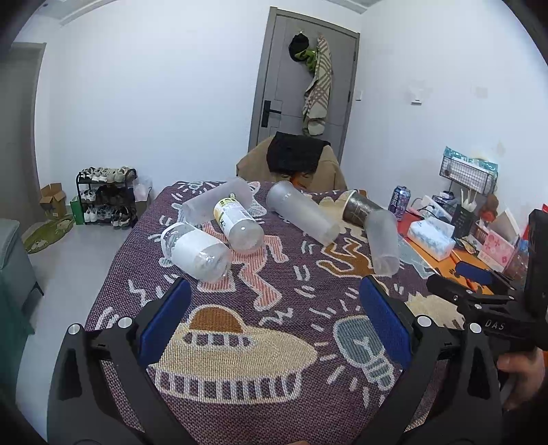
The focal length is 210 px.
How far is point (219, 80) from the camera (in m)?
1.421
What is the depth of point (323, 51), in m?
1.333
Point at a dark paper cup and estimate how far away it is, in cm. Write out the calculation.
Position in the image: (360, 207)
Edges: (350, 223), (368, 198)
Apparent span = sqrt((368 - 350)^2 + (223 - 198)^2) = 31 px
Real span ≈ 8.2 cm
Distance from the camera = focal length * real span / apparent span = 210 * 8.2 / 31 = 55.5 cm
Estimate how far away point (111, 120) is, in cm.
131.3
